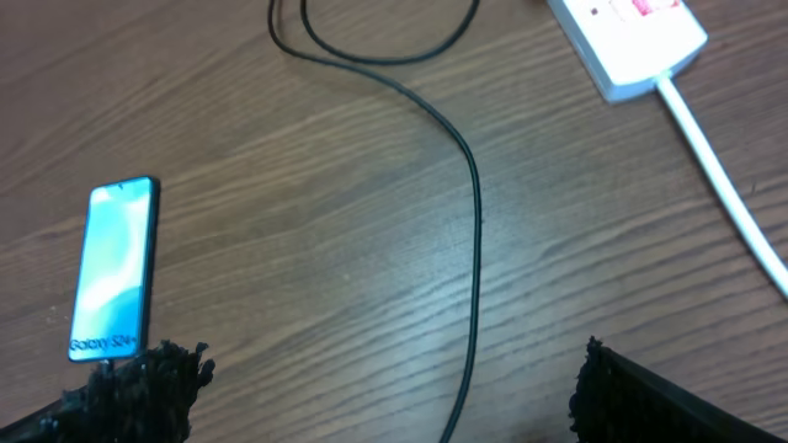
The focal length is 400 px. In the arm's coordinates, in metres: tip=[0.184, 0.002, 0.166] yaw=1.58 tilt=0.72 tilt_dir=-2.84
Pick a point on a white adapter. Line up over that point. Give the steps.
White adapter: pixel (638, 38)
Where the gripper would land: (457, 339)
Gap right in the picture ≈ 0.125 m
Gap up in the picture ≈ 0.187 m
Picture right, in the arm's axes = (cos(yaw), sin(yaw)) = (cos(1.58), sin(1.58)) = (-0.009, 1.000)
Picture up, in the arm's axes = (-sin(yaw), cos(yaw)) = (-1.000, -0.009)
Move = gap right × picture right + gap up × picture up = 0.125 × (-0.009, 1.000) + 0.187 × (-1.000, -0.009) = (-0.188, 0.123) m
New position = tip + move = (0.184, 0.002) + (-0.188, 0.123) = (-0.004, 0.125) m
Length of the move = √((-0.188)² + 0.123²) = 0.225 m
Lined up before moving (within 0.02 m)? 0.225 ≥ 0.02, so no
